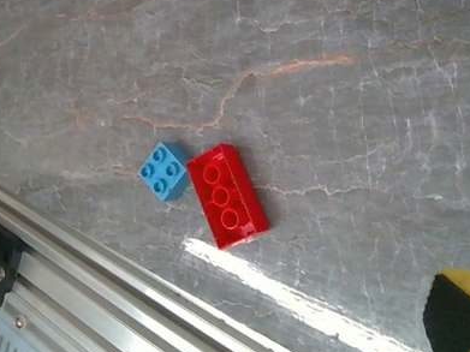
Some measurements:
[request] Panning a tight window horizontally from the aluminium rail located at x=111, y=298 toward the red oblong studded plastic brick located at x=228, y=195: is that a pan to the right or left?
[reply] right
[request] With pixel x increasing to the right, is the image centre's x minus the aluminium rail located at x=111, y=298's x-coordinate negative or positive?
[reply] positive
